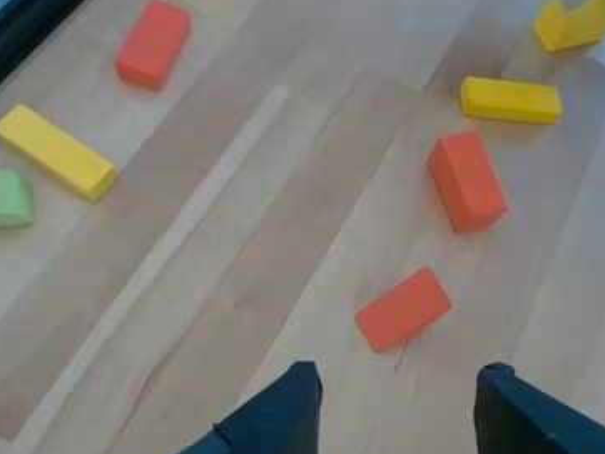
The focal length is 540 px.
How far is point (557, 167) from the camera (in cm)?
41.6
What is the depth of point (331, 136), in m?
0.39
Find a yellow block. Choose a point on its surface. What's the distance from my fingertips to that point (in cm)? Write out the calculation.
Where the fingertips would meet: pixel (396, 392), depth: about 11.0 cm
Yellow block: pixel (64, 157), depth: about 32.8 cm
Ahead = object depth - fingertip depth = 32.8 - 11.0 = 21.8 cm
Right of the fingertips: about -18.2 cm
Down from the fingertips: about -10.5 cm
Total distance = sqrt(ahead^2 + right^2 + down^2) = sqrt(21.8^2 + (-18.2)^2 + (-10.5)^2) = 30.3 cm
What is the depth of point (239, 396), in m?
0.32
